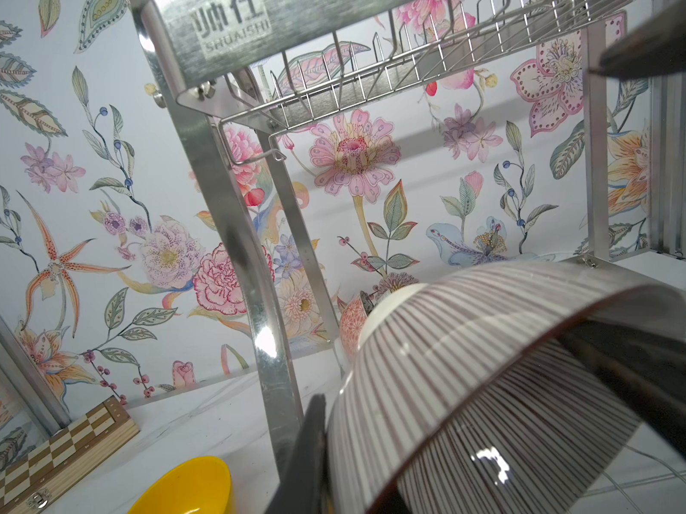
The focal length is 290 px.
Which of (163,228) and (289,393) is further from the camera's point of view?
(163,228)

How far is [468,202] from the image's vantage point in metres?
0.518

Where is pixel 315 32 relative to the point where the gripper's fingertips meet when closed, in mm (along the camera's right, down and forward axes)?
(-7, -128, 11)

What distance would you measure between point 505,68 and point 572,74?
0.348ft

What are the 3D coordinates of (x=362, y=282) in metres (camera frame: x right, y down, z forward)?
(0.036, 0.045, 0.551)

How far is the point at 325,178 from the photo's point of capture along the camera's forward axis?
496 mm

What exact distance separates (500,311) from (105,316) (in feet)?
2.255

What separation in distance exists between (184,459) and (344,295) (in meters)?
0.331

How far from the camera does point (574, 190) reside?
514 mm

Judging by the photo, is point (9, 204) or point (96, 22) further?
point (9, 204)

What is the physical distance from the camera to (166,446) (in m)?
0.422

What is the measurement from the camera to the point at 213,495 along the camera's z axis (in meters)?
0.298

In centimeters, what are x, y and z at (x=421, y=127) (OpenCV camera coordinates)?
(12.9, -20.0, 47.7)

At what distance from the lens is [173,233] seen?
508mm

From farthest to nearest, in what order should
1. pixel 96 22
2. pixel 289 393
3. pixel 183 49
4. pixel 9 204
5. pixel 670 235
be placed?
pixel 670 235
pixel 9 204
pixel 96 22
pixel 289 393
pixel 183 49

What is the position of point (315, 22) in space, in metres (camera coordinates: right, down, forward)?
(-0.010, -0.081, 0.105)

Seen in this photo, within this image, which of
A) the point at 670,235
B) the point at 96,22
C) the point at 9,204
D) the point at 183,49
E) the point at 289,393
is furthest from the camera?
the point at 670,235

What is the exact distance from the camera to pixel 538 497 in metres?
0.116

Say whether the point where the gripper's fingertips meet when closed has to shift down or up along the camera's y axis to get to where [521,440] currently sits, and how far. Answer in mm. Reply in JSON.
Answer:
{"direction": "down", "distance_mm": 21}

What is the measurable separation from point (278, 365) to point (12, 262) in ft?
2.096

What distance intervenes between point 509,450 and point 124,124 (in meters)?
0.600

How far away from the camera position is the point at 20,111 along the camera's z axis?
436 millimetres

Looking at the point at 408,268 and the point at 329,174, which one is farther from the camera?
the point at 408,268

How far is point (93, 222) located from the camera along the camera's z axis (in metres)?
0.492

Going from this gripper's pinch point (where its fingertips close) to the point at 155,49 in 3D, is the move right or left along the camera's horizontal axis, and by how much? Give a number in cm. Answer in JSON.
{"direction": "left", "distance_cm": 7.3}

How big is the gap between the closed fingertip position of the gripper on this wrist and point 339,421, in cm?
2.5
